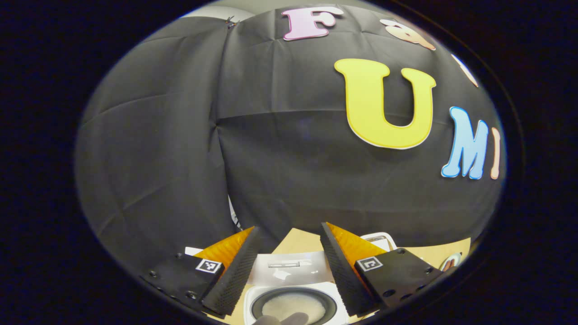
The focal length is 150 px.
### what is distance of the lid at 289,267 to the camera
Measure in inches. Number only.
4.1

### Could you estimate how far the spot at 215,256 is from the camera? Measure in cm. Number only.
7.5

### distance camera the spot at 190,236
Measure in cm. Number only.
48.6

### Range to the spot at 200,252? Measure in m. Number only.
0.076

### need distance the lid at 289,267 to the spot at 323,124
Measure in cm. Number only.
44.6

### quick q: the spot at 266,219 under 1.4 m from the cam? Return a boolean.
True

